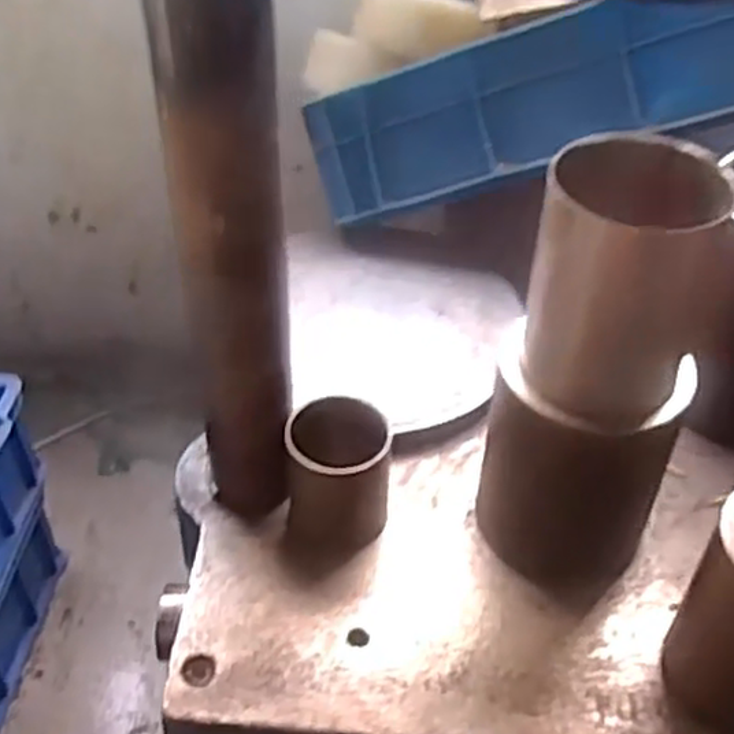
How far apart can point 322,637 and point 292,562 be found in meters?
0.061

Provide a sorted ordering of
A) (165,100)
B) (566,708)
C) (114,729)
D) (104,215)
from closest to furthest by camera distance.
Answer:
(165,100) < (566,708) < (114,729) < (104,215)

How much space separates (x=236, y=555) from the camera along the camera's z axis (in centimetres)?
63.3

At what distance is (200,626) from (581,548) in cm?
25.3

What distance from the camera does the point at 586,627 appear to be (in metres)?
0.599

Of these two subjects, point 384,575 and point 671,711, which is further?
point 384,575

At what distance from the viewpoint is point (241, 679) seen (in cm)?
56.9

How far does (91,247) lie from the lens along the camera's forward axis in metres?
1.246

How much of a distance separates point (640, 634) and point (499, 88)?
0.445 m

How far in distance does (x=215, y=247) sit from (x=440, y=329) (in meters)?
0.310

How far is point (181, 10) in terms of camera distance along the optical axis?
0.423 m

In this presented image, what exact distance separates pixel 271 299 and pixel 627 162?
0.218 meters

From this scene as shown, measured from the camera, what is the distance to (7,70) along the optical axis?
1091mm

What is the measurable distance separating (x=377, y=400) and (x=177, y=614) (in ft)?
0.747

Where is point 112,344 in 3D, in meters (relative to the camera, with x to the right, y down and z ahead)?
(-0.365, -0.033, 1.297)

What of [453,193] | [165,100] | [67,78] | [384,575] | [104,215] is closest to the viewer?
[165,100]

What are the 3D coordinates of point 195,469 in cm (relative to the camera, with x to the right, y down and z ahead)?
(-13.0, 7.7, 68.8)

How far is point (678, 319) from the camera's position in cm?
51.4

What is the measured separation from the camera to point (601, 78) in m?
0.763

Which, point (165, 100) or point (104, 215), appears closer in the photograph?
point (165, 100)

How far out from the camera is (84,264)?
1.255m

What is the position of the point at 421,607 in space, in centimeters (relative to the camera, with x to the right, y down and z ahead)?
(3.4, 15.7, 60.9)

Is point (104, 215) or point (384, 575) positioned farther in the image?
point (104, 215)
